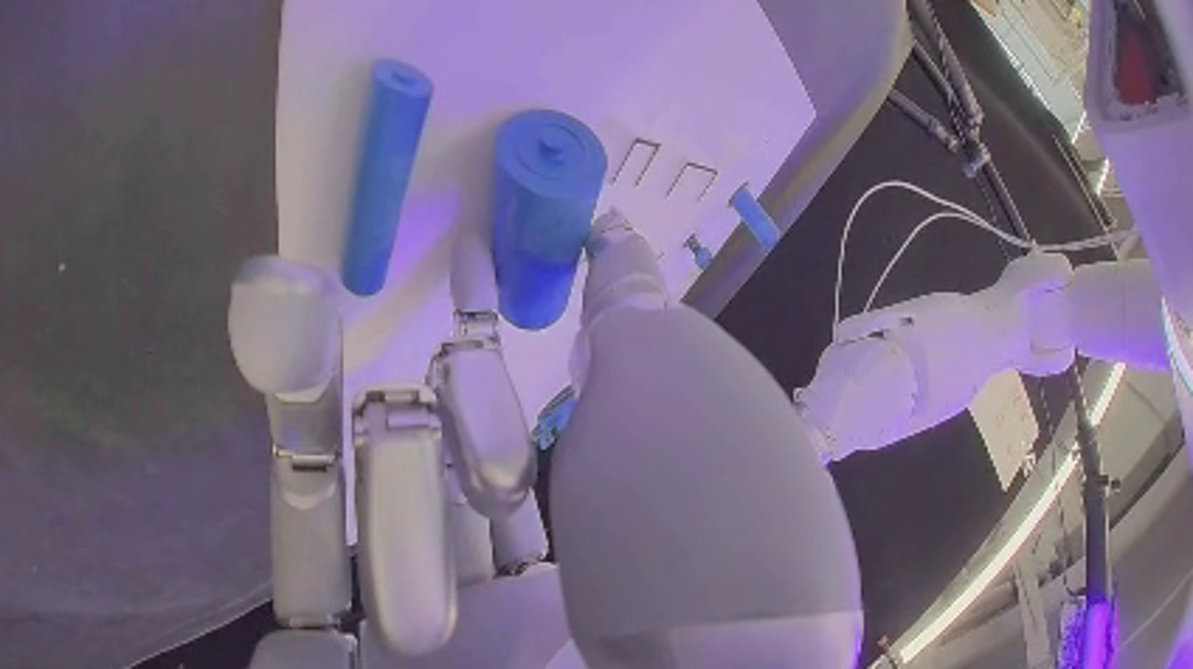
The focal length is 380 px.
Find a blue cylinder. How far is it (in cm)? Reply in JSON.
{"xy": [398, 96], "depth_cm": 6.8}
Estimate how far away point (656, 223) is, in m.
0.180
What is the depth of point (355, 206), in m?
0.082
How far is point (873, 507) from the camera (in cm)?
78.8
